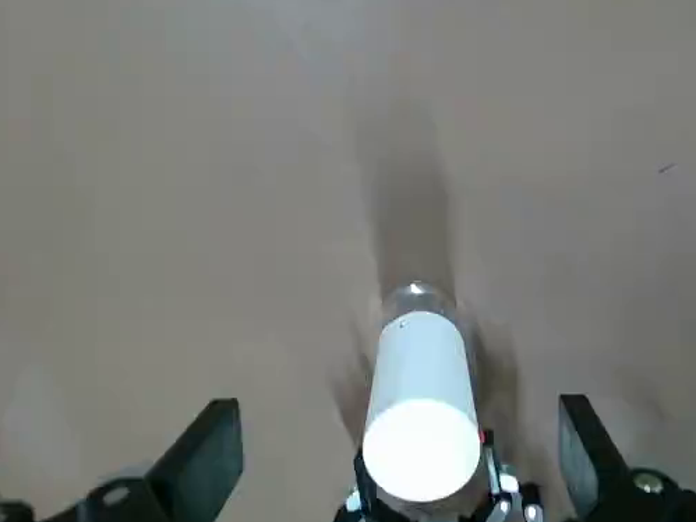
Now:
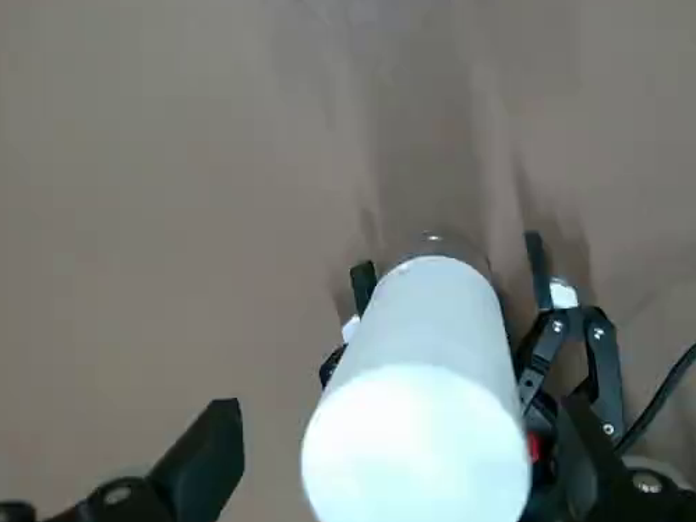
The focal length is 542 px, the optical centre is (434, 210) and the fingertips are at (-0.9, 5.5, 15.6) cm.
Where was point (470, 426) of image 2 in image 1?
[460, 439]
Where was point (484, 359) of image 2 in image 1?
[465, 396]
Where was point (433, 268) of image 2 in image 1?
[421, 322]
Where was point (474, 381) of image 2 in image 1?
[462, 413]
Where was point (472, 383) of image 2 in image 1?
[461, 417]
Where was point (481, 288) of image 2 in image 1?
[455, 337]
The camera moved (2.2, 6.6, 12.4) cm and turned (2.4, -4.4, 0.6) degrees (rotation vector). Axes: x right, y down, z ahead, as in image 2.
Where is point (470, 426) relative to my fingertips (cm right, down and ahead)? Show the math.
Same point in image 1: (460, 439)
Lens distortion: too large to triangulate
Depth by eye: about 14.3 cm
Right of the camera = (x - centre x) * depth / focal length = (470 - 434) * 14.3 / 542 = 0.9 cm
Down from the camera = (y - centre y) * depth / focal length = (426 - 210) * 14.3 / 542 = 5.7 cm
From the fingertips = (right, down, depth) - fingertips = (0.9, 5.7, 14.3) - (-0.9, 5.5, 15.6) = (1.8, 0.2, -1.3) cm
Between the fingers? yes
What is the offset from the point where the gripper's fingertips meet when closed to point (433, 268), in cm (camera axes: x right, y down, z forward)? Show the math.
Same point in image 1: (421, 322)
Lens distortion: small
Corrected for the turn = (421, 322) rotated by (-2.4, 4.4, -0.6) degrees = (464, 346)
Disparity in y = 346 - 268 = 78 px
Pixels from centre = 346 - 210 = 136 px
Depth = (focal length * move down - pixels from centre * move ahead) / disparity = (542 * 6.6 - 136 * 12.4) / 78 = (3577.2 - 1686.4) / 78 = 1890.8 / 78 = 24.2 cm
Right of the camera = (x - centre x) * depth / focal length = (433 - 434) * 24.2 / 542 = 0.0 cm
Down from the camera = (y - centre y) * depth / focal length = (268 - 210) * 24.2 / 542 = 2.6 cm
From the fingertips = (right, down, depth) - fingertips = (0.0, 2.6, 24.2) - (-0.9, 5.5, 15.6) = (0.9, -2.9, 8.6) cm
Between the fingers? no
